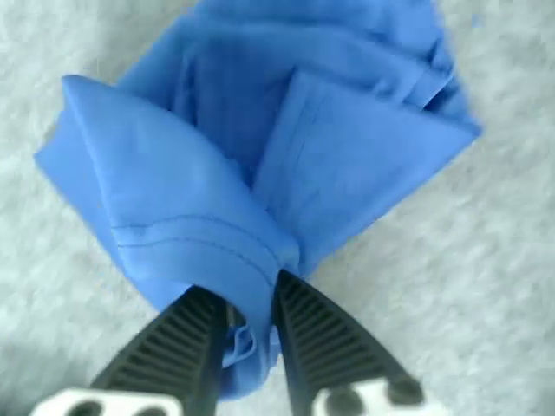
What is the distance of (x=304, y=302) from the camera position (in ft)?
0.36

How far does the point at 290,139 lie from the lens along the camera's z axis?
0.17 m

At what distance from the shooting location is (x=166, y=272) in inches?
4.67

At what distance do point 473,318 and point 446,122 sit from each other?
119 mm

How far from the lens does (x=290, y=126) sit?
0.558ft

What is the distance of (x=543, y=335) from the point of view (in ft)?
0.72

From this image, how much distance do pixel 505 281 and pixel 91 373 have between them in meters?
0.24

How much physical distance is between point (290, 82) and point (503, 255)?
0.14 metres

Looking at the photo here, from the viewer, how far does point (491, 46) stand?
0.601 feet

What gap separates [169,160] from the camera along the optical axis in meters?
0.13

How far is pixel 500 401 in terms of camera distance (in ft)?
0.76

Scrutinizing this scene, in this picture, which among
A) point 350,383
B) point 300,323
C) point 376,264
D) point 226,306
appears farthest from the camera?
point 376,264

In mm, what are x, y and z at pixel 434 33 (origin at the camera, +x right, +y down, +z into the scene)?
(68, -75, 168)

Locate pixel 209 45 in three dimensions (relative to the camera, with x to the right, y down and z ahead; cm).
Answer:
(-2.8, -7.0, 16.7)

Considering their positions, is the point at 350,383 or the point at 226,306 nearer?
the point at 350,383

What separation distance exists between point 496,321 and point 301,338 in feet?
0.57

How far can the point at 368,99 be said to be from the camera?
0.16 metres

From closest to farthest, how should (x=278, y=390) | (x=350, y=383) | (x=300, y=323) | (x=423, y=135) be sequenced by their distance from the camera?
(x=350, y=383) < (x=300, y=323) < (x=423, y=135) < (x=278, y=390)

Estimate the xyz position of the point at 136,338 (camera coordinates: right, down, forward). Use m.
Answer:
(-0.033, 0.031, 0.094)

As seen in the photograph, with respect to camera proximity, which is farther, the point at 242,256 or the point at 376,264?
the point at 376,264

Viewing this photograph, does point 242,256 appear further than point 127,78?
No

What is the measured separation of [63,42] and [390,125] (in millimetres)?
159

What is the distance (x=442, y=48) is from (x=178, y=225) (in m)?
0.13
